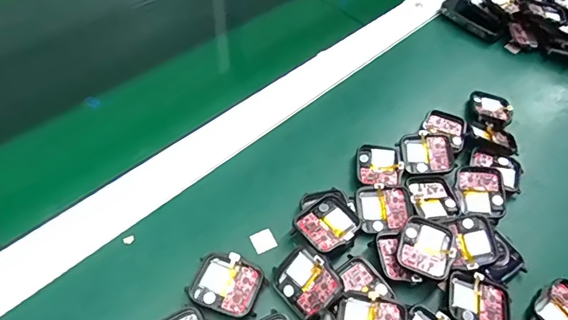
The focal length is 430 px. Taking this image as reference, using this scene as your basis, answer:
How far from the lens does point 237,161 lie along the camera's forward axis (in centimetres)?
35.6

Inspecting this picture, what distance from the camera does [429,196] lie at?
33.8 centimetres

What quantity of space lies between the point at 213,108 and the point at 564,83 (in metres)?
0.372

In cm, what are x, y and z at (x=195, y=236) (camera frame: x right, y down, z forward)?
(-6.4, 5.6, 31.8)

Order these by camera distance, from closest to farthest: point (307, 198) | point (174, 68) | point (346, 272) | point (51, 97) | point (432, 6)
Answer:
point (346, 272) → point (307, 198) → point (174, 68) → point (432, 6) → point (51, 97)

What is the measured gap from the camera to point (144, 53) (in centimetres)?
108.5

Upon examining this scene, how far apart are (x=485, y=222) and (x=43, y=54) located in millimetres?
1031

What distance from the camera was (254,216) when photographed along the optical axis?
329mm

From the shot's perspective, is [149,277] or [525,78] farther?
[525,78]

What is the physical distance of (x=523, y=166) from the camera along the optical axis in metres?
0.362

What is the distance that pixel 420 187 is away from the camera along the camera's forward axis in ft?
1.120

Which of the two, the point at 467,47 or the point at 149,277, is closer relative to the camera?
the point at 149,277

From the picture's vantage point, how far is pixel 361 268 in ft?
0.961

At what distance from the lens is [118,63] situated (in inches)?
42.57

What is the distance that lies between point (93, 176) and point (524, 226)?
1.143 feet

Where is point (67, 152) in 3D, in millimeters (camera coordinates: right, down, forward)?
(-180, -7, 364)

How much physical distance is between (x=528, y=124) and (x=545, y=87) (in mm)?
73

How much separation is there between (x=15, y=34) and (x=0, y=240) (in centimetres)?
83.6

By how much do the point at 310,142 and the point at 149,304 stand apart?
0.181 meters

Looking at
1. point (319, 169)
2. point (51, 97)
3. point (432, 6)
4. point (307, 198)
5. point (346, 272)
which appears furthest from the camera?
point (51, 97)

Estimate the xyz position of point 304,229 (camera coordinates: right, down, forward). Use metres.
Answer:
(0.015, 0.049, 0.303)

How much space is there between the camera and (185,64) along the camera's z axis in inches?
17.48

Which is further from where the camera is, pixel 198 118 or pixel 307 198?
pixel 198 118
